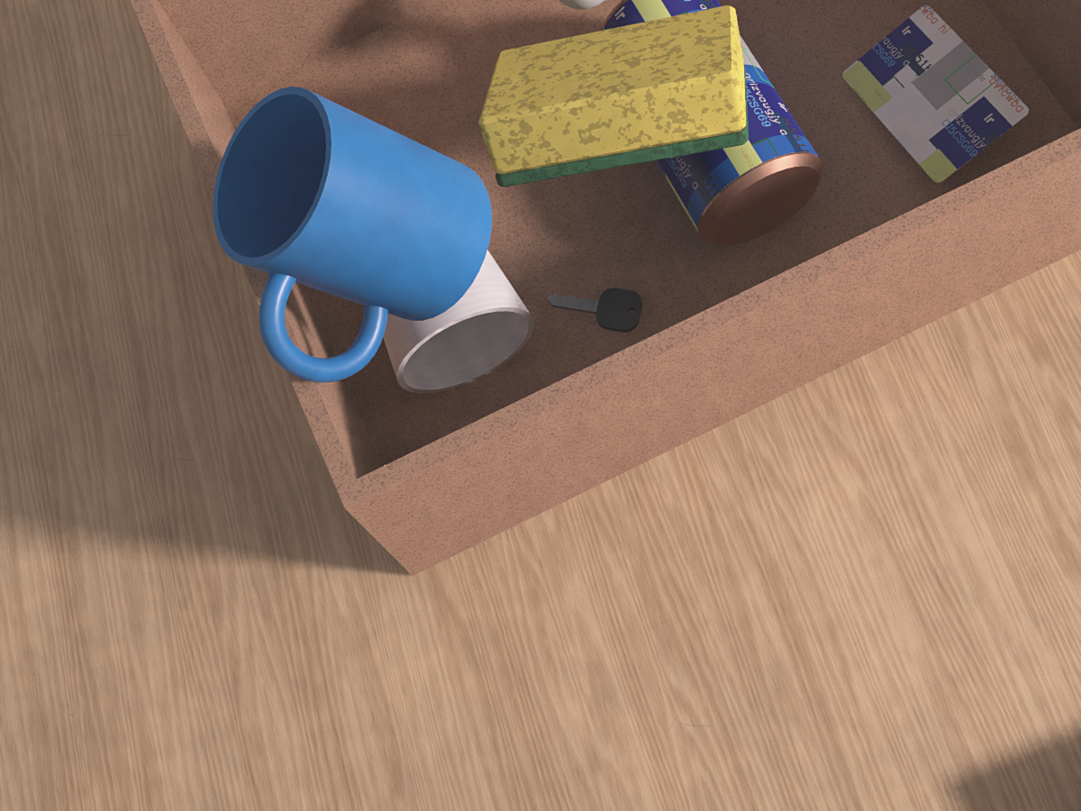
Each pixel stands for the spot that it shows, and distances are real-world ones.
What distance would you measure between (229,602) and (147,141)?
268mm

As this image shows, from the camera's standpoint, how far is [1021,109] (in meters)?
0.630

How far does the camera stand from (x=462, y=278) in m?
0.544

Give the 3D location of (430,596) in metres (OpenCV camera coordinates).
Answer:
(-0.052, 0.090, 0.620)

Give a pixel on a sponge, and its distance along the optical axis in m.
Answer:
(617, 97), 0.556 m

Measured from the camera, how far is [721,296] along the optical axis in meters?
0.650

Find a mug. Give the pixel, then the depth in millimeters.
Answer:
(357, 227), 499 millimeters

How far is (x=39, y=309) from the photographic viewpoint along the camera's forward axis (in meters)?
0.702

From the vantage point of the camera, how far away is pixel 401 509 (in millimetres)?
542

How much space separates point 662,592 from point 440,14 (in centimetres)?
34.4

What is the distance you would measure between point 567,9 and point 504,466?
0.973ft

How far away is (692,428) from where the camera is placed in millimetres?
616

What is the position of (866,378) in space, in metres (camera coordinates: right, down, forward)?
(0.155, -0.013, 0.629)

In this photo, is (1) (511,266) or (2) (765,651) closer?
(2) (765,651)

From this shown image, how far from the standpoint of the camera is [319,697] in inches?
24.05

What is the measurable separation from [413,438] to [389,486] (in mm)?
132

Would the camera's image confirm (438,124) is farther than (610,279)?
Yes

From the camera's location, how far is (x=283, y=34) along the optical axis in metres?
0.702

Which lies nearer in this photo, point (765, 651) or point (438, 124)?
point (765, 651)
